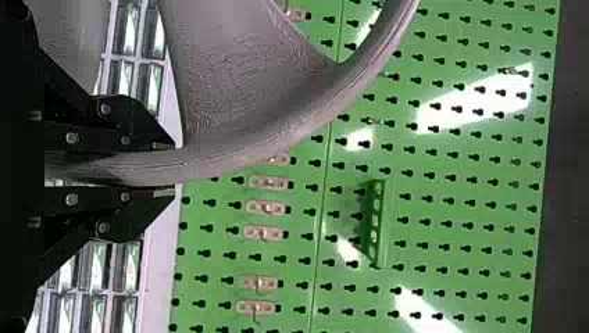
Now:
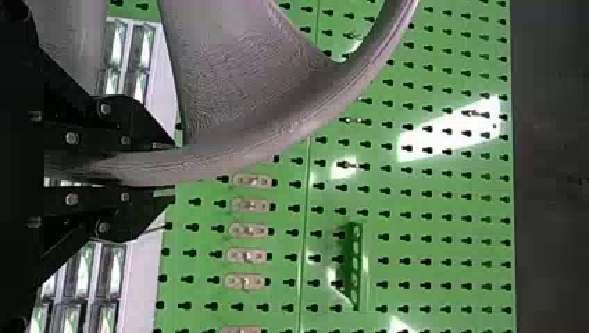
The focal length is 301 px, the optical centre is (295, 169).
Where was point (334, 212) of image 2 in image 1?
[355, 170]
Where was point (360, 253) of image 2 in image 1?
[381, 209]
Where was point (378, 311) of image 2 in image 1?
[394, 269]
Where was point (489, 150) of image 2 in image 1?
[524, 111]
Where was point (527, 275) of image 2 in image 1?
[549, 244]
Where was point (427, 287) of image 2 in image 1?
[445, 249]
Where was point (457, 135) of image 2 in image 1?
[490, 94]
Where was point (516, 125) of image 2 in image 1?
[555, 87]
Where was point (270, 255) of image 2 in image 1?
[289, 210]
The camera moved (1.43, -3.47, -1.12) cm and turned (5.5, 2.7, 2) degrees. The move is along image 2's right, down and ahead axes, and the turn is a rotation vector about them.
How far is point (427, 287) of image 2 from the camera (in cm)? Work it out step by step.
Match in image 1: (445, 249)
Lens distortion: small
With the camera's turn undone = (445, 249) rotated by (-5.5, -2.7, -2) degrees = (435, 273)
Disparity in y = 273 - 287 = -14 px
Pixels from centre = 273 - 169 = 104 px
Depth = (focal length * move down - pixels from centre * move ahead) / disparity = (301 * (-3.47) - 104 * (-1.12)) / (-14) = (-1044.47 - (-116.48)) / (-14) = -927.99 / (-14) = 66.3 cm
